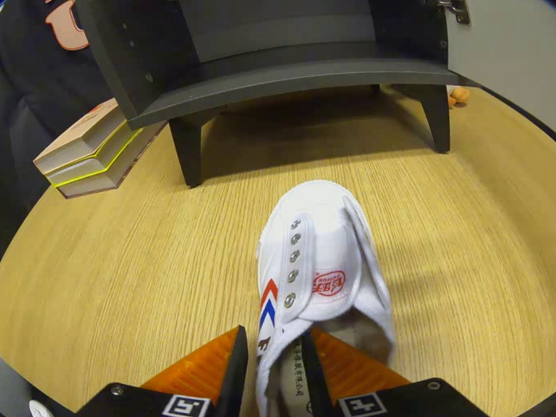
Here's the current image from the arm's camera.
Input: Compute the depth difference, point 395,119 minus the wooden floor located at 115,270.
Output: The depth gap between the wooden floor located at 115,270 and the farther point 395,119 is 9.3cm.
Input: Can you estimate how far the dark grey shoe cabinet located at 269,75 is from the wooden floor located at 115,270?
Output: Straight-line distance, the wooden floor located at 115,270 to the dark grey shoe cabinet located at 269,75: 28.6cm.
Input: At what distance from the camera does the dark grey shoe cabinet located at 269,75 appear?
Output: From where the picture was taken, the dark grey shoe cabinet located at 269,75 is about 23.8cm away.
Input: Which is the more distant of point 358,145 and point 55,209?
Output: Between point 55,209 and point 358,145, the one that lies farther from the camera is point 55,209.
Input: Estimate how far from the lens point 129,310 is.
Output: Point 129,310 is at a depth of 20.4cm.
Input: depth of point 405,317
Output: Seen from the camera, point 405,317 lies at a depth of 15.7cm.
